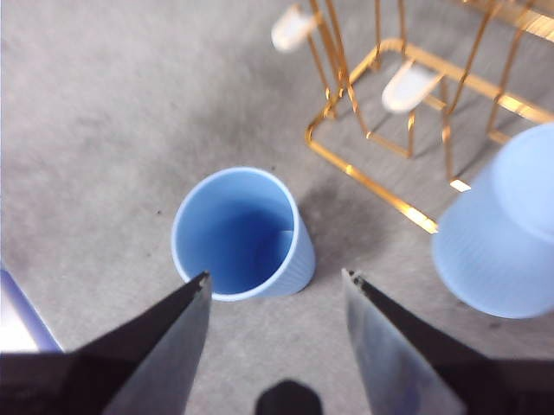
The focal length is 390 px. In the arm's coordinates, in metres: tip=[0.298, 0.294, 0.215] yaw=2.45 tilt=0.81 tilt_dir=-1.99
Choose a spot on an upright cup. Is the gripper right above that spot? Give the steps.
Upright cup: pixel (242, 233)
Going straight down, the gripper lands at: (351, 343)
Gap right in the picture ~ -0.078 m
Gap up in the picture ~ 0.082 m
Picture right, in the arm's axes = (cos(yaw), sin(yaw)) = (cos(2.45), sin(2.45)) = (-0.770, 0.638)
Picture up, in the arm's axes = (-sin(yaw), cos(yaw)) = (-0.638, -0.770)
Move = gap right * picture right + gap up * picture up = -0.078 * (-0.770, 0.638) + 0.082 * (-0.638, -0.770) = (0.008, -0.113) m
Goal = tip + move = (0.298, 0.294) + (0.008, -0.113) = (0.306, 0.181) m
Distance to move = sqrt(0.008**2 + (-0.113)**2) = 0.113 m
Lined up (within 0.02 m)? 0.113 >= 0.02, so no
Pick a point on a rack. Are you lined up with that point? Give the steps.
Rack: pixel (372, 185)
Going straight down, the gripper lands at: (351, 343)
Gap right in the picture ~ 0.026 m
Gap up in the picture ~ 0.125 m
Picture right, in the arm's axes = (cos(yaw), sin(yaw)) = (cos(2.45), sin(2.45)) = (-0.770, 0.638)
Picture up, in the arm's axes = (-sin(yaw), cos(yaw)) = (-0.638, -0.770)
Move = gap right * picture right + gap up * picture up = 0.026 * (-0.770, 0.638) + 0.125 * (-0.638, -0.770) = (-0.100, -0.080) m
Goal = tip + move = (0.298, 0.294) + (-0.100, -0.080) = (0.198, 0.214) m
Distance to move = sqrt((-0.100)**2 + (-0.080)**2) = 0.128 m
Lined up (within 0.02 m)? 0.128 >= 0.02, so no
